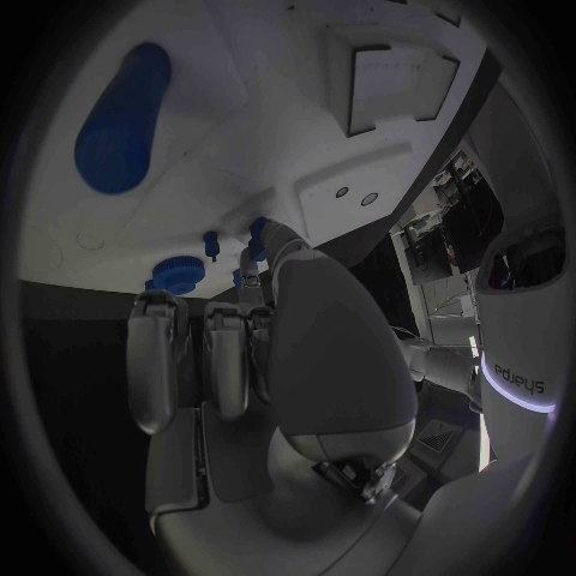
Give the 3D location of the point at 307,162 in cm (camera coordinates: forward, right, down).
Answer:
(10.2, 1.7, -7.2)

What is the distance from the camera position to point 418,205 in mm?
1046

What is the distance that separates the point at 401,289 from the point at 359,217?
1.384 meters

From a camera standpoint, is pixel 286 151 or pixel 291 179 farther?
pixel 291 179

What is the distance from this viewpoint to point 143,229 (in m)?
0.090

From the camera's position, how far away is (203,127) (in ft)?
0.160

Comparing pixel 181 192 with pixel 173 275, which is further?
pixel 173 275

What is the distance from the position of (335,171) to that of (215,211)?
9.9 centimetres

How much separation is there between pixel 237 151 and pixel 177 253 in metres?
0.107

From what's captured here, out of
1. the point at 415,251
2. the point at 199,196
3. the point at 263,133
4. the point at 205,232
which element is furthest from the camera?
the point at 415,251

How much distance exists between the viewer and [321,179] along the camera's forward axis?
4.53 inches

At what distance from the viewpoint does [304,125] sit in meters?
0.074

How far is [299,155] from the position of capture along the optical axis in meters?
0.094

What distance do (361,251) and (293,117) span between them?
47.2cm

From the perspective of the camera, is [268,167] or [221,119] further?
[268,167]

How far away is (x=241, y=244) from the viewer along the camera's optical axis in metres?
0.177

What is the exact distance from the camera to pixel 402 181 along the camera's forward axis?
0.479ft

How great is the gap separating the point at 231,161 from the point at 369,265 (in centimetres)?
154.0

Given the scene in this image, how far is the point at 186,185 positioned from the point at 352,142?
0.375 feet

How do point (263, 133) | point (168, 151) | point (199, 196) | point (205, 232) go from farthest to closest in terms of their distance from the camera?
point (205, 232) > point (199, 196) > point (263, 133) > point (168, 151)

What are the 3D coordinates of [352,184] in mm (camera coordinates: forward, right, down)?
(127, 61, -75)

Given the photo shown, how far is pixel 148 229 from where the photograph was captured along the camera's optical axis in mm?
93

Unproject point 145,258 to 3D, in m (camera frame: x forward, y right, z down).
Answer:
(0.118, -0.131, -0.022)
